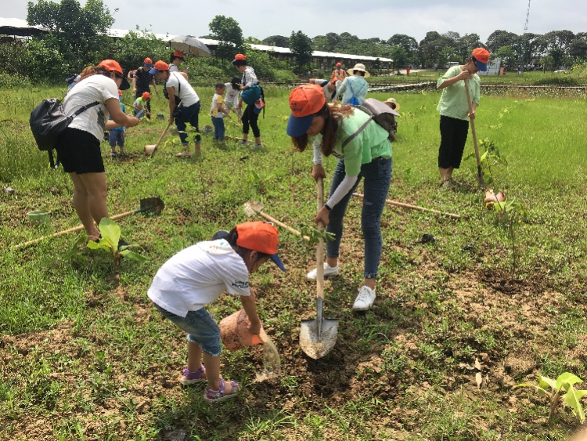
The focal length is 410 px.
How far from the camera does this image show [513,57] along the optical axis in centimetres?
6919

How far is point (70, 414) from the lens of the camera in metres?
2.29

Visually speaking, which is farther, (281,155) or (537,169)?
(281,155)

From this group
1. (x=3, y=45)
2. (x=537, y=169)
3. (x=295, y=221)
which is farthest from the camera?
(x=3, y=45)

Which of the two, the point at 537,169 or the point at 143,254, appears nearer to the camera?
the point at 143,254

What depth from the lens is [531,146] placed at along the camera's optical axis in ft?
24.8

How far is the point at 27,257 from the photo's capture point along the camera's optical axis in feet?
12.6

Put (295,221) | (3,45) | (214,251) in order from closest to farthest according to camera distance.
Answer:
(214,251) → (295,221) → (3,45)

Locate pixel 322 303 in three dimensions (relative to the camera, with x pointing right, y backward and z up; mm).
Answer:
(203, -2889, -591)

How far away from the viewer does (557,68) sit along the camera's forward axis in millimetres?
62375

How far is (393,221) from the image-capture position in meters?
4.87

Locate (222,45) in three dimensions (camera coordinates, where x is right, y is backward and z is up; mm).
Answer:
(-5635, -32281, 13885)

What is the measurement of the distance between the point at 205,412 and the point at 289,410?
19.3 inches

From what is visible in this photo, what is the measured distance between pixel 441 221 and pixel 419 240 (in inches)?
25.2

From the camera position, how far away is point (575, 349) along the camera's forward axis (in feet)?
9.11

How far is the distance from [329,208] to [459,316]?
1.34 m

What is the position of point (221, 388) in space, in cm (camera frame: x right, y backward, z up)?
(-43, -244, -101)

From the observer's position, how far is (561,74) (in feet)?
119

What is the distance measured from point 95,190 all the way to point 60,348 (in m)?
1.56

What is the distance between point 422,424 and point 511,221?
291 centimetres

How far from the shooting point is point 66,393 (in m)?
2.41

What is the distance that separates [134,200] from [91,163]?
5.36 ft

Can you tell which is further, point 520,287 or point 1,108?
point 1,108
